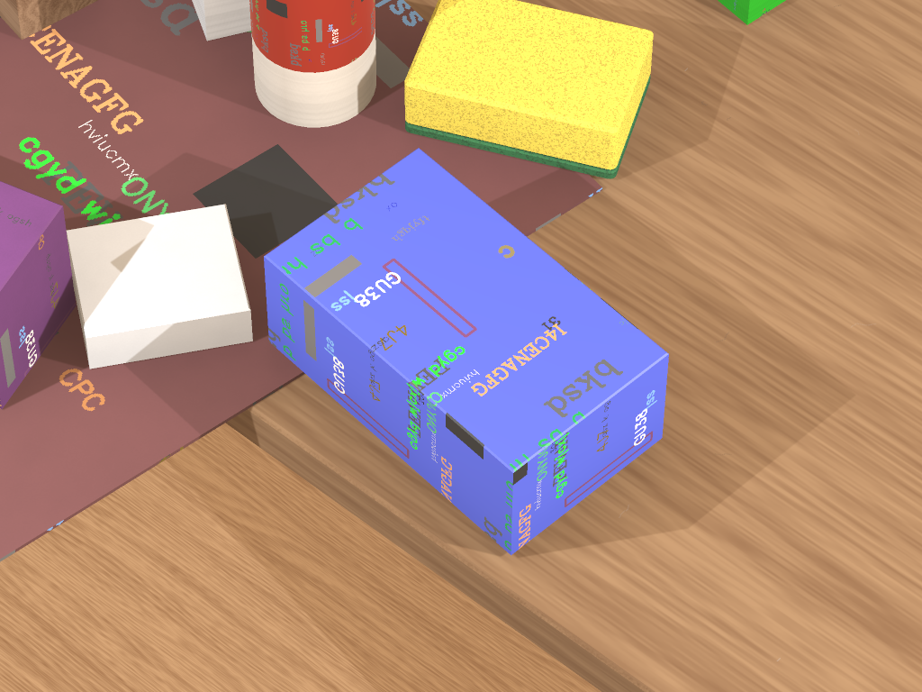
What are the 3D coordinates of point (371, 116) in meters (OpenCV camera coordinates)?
(-0.044, -0.112, 1.766)

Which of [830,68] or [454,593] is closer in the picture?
[830,68]

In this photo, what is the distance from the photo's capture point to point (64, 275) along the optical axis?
1.666m

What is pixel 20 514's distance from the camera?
1.621 meters

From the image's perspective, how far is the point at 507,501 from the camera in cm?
157.8

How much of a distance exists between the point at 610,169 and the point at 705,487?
185mm

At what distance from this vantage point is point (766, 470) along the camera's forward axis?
164.0 cm

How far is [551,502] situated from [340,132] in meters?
0.253

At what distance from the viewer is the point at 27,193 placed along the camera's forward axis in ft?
5.373

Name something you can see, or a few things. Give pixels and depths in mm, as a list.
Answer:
- sponge [529,83]: 1730 mm

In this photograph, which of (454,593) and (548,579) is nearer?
(548,579)

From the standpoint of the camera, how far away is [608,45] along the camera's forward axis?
1745 millimetres

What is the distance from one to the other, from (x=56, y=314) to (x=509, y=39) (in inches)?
10.25

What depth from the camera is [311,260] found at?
162.7 centimetres

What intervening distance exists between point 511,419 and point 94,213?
26.7 centimetres

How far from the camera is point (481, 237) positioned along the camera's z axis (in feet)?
5.368

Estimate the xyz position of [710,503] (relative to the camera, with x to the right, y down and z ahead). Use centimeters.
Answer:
(11.3, 7.1, 162.9)

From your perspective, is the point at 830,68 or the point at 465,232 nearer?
the point at 465,232
